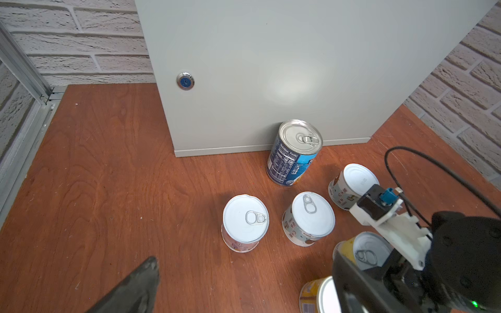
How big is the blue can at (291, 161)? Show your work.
Real size ≈ 13.3 cm
Edge pixels: (283, 185), (305, 122)
Size in pixels = √((305 − 283)² + (185 − 122)²) = 67 px
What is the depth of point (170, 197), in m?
0.349
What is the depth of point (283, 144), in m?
0.321
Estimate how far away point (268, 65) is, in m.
0.280
